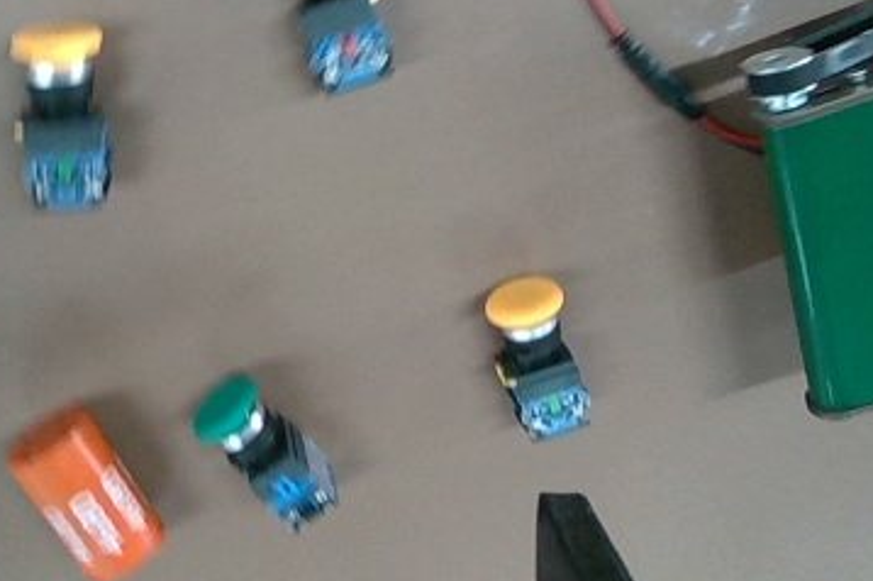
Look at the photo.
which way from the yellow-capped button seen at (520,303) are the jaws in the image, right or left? left
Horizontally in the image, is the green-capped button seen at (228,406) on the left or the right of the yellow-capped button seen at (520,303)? left
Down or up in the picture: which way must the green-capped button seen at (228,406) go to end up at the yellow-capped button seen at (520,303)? up
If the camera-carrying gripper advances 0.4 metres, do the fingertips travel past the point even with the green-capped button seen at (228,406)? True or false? true
